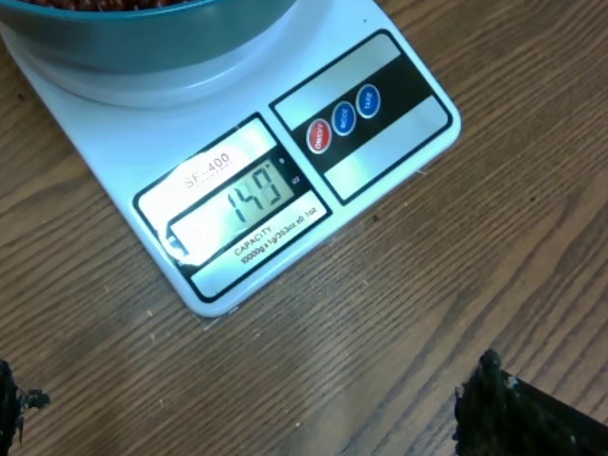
Toward the bowl at column 155, row 39, does the scale at column 244, row 147 need to move up or down in the image?
[A] down
[B] up
B
Is the width of the display at column 257, row 192 too great for fingers that open to 10 millimeters?
[A] Yes
[B] No
A
Seen from the wrist camera, is moving the bowl at column 155, row 39 toward the display at column 257, row 192 a move to the right or to the left?
[A] left
[B] right
B
Vertically in the frame, which direction is the bowl at column 155, row 39 from the display at column 257, row 192: down or up?
[A] down
[B] up
B
